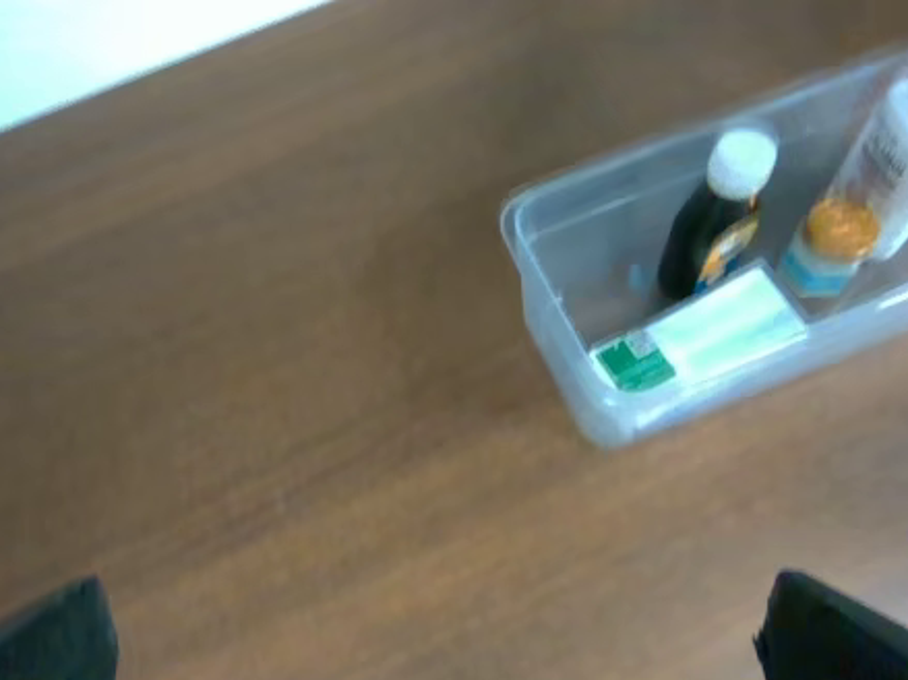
[request] Is the white cap near [743, 156] slimmer than 1 centimeter? (yes/no)
[reply] no
[request] i want the gold lid near [840, 230] where the white cap near [743, 156] is. how far left/right, up/down and forward/back in camera terms? I need it in centimeters.
[reply] left: 7.7 centimeters / up: 2.7 centimeters / back: 4.6 centimeters
